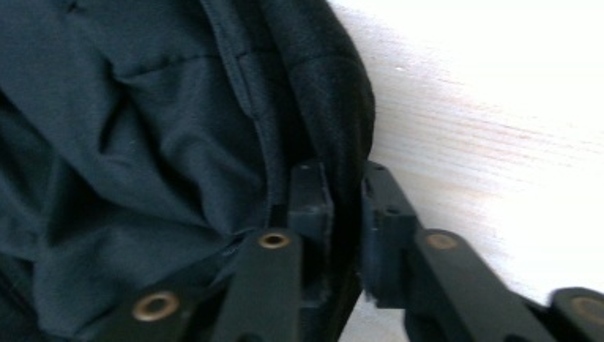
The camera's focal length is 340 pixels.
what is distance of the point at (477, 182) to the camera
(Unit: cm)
About 12.6 centimeters.

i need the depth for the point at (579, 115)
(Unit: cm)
About 11.0 centimeters.

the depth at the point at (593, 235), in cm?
About 11.5 centimeters.

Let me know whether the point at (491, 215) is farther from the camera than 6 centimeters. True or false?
True.

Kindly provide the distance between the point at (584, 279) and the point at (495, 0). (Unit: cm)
About 10.2 centimeters.

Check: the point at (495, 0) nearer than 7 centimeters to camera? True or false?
False.

